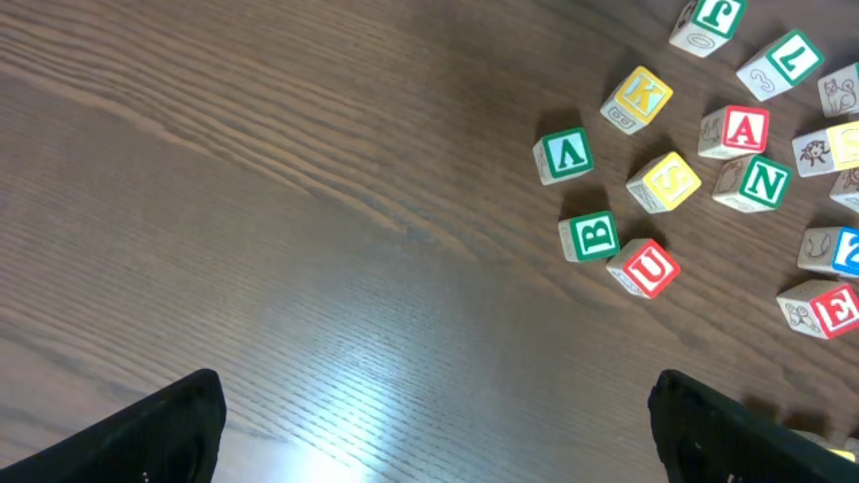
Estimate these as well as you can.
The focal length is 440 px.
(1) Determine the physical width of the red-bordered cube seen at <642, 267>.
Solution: 37 millimeters
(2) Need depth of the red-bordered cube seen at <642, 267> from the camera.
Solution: 295 millimeters
